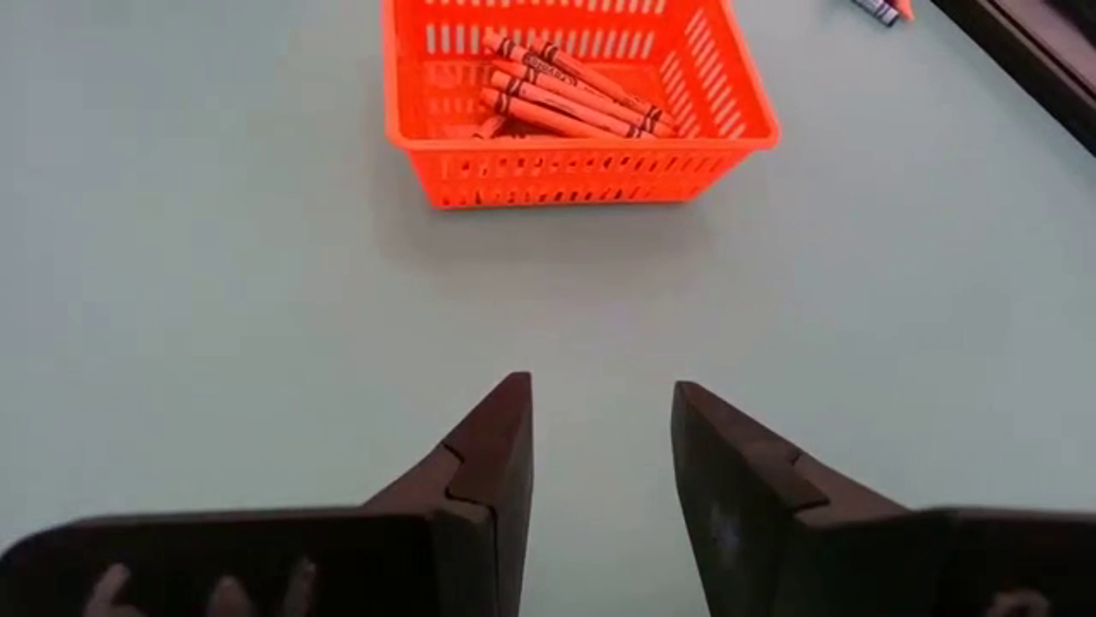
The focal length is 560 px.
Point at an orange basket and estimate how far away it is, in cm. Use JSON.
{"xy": [663, 45], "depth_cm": 28.5}
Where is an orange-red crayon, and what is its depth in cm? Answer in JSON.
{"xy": [507, 105], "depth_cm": 25.1}
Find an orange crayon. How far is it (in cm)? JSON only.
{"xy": [557, 57], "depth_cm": 26.7}
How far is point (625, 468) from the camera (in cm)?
21.0
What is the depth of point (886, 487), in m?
0.224
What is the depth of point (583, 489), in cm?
20.4
